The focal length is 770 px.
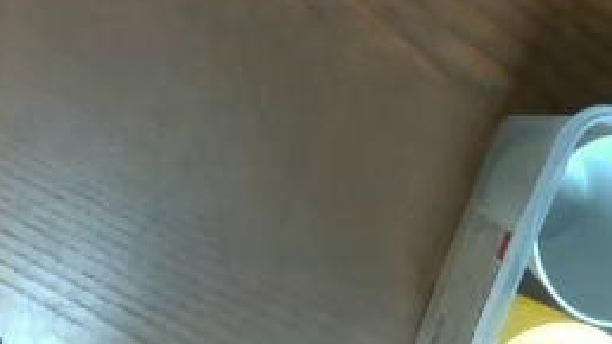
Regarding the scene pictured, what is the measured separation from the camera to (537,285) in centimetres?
35.3

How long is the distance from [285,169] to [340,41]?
6.8 cm

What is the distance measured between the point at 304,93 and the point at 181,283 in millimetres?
109

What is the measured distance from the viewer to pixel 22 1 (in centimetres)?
35.0

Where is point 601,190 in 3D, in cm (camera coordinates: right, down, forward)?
(14.5, 0.9, 37.6)

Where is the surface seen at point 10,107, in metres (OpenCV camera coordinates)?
(-0.136, -0.030, 0.358)

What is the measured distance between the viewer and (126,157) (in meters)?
0.37

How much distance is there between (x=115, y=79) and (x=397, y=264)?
0.17 metres

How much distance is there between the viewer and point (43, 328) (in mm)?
375

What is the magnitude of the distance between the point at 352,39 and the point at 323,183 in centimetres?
7.2

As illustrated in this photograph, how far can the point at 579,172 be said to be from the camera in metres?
0.38

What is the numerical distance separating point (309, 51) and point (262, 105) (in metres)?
0.04

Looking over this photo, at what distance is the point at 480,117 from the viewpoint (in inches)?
15.21

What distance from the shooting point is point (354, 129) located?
37.9 cm

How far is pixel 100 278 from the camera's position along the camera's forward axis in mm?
375

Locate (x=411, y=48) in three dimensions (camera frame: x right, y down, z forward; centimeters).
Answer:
(5.2, -6.1, 37.7)

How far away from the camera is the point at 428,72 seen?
0.38 m

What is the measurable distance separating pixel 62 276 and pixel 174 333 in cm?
6.0
